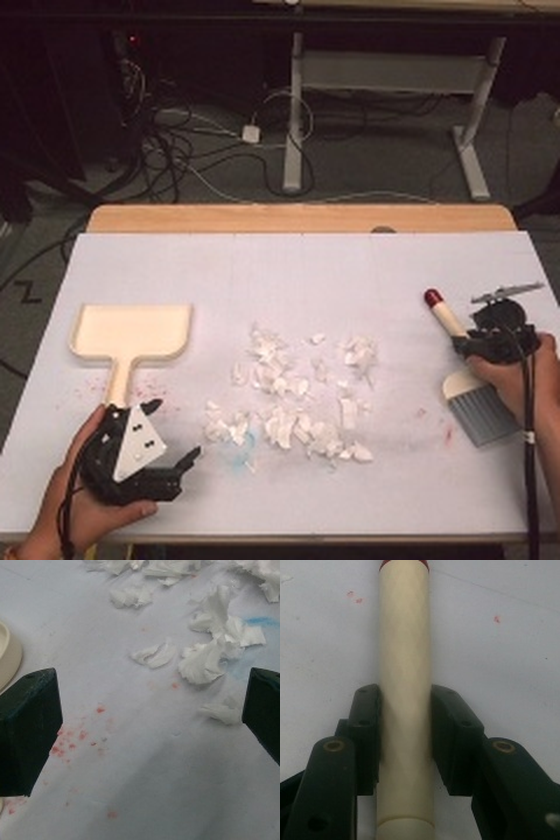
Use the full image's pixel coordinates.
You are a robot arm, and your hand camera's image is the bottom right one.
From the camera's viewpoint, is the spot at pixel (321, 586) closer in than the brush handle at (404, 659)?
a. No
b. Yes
a.
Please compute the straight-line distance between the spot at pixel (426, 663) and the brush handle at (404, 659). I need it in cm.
0.9 cm
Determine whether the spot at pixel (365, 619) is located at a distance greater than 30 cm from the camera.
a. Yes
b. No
b.
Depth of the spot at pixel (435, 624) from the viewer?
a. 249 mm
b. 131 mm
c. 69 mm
b.
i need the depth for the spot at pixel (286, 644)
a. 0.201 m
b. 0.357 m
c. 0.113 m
c.
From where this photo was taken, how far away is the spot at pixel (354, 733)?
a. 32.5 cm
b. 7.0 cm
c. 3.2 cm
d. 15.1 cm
b.
